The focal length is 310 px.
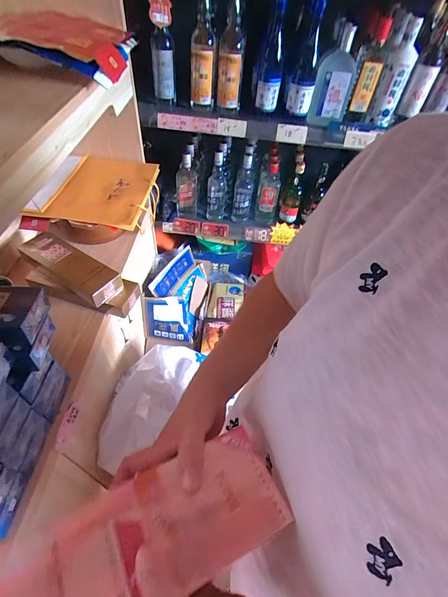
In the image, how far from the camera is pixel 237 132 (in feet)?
3.19

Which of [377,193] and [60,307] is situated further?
[60,307]

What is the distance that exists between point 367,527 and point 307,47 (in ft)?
3.43

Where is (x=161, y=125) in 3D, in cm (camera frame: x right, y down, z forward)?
(-19.1, -52.8, 95.7)

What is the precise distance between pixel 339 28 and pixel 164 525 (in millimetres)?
1194

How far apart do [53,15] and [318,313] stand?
100.8 centimetres

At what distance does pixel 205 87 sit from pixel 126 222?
0.48m

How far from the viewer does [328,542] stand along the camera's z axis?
21.4 centimetres

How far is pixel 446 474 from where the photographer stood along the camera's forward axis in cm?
17.4

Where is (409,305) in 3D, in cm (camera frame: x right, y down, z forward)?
(12.2, 0.5, 20.6)

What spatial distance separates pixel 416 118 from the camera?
226mm

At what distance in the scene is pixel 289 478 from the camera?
26.1 centimetres

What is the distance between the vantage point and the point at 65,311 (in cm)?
77.7

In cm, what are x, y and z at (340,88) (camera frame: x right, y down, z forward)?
(33.6, -60.8, 90.8)

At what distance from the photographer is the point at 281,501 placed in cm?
27.0

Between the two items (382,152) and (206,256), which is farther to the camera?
(206,256)

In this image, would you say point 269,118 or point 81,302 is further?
point 269,118

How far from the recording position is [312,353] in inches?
9.92

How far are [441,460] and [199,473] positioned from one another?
17.9 centimetres

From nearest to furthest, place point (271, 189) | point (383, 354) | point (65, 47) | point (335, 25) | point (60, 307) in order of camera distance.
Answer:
point (383, 354) < point (65, 47) < point (60, 307) < point (335, 25) < point (271, 189)

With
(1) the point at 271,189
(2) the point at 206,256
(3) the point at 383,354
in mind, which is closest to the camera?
(3) the point at 383,354

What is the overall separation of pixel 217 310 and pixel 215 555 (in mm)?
1092

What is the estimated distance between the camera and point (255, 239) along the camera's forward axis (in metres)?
1.25
